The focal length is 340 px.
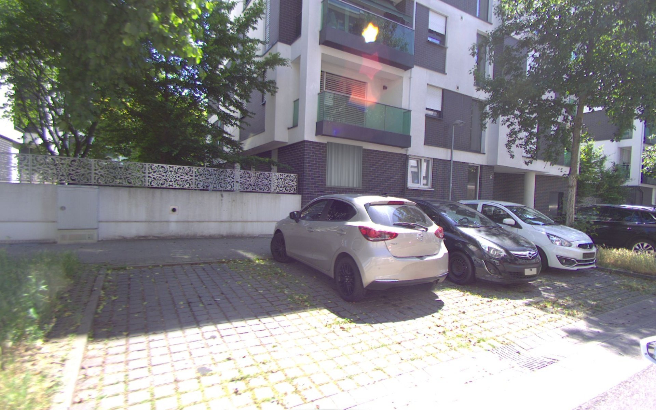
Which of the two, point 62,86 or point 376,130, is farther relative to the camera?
point 376,130

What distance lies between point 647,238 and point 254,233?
11309 millimetres

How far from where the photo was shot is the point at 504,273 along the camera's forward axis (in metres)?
5.66

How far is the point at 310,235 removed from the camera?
5.67m

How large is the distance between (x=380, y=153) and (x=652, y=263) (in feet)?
26.2

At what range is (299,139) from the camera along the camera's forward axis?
36.4 feet

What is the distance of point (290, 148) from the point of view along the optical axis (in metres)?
11.6

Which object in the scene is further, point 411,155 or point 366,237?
point 411,155

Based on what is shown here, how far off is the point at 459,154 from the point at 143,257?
12.9 m

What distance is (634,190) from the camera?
25226mm

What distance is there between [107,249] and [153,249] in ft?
2.78

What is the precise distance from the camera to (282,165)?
12264 mm

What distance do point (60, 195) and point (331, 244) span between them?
6.72 metres

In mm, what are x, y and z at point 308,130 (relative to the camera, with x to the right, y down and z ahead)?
(-728, -2421, 10965)

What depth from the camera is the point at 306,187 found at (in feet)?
36.2

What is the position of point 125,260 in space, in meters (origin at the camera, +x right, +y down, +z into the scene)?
(-3.66, 0.92, 6.00)

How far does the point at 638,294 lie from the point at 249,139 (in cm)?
1258

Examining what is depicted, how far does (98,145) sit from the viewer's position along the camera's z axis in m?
10.4

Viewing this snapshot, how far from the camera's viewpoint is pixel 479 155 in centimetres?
1557

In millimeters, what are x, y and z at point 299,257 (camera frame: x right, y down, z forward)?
(-576, 886, 6180)

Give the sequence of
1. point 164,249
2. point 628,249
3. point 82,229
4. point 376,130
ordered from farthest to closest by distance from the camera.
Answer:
point 376,130 → point 628,249 → point 82,229 → point 164,249

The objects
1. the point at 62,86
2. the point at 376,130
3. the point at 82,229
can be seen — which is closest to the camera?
the point at 62,86

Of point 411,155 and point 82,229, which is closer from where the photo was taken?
point 82,229
